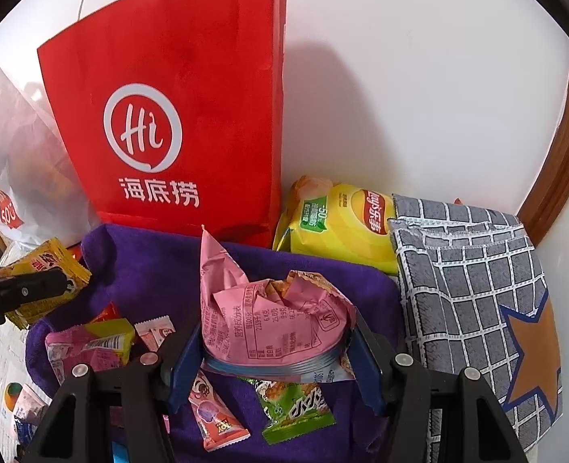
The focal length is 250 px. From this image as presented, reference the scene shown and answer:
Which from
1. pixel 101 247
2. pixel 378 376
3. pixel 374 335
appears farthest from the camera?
pixel 101 247

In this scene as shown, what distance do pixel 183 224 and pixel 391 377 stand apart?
23.1 centimetres

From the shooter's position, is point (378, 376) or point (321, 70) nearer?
point (378, 376)

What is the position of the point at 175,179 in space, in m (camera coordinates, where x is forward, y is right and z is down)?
(0.201, -0.095, -0.047)

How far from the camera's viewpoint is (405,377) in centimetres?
6.3

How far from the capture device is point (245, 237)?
0.246m

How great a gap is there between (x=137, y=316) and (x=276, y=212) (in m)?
0.184

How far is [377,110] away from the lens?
259mm

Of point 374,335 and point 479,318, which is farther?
point 479,318

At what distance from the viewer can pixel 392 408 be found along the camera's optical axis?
5.7 centimetres

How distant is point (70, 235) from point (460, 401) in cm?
40.9

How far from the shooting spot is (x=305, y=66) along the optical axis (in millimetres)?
234

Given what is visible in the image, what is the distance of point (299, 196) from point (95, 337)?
0.248m

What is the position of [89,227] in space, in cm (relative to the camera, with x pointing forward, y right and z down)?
(26.6, -26.9, -1.0)

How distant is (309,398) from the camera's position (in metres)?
0.141

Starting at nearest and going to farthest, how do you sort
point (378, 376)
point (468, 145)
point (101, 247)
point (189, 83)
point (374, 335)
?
point (378, 376) < point (374, 335) < point (189, 83) < point (101, 247) < point (468, 145)

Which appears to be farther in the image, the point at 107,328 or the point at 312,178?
the point at 312,178

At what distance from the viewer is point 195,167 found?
191 mm

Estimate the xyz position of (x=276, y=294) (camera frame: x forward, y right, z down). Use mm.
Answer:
(89, -3, 23)

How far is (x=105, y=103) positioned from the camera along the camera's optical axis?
0.481 ft

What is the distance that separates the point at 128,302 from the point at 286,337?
8.73 inches

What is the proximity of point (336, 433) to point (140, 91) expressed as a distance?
307 millimetres

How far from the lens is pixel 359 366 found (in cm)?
8.1
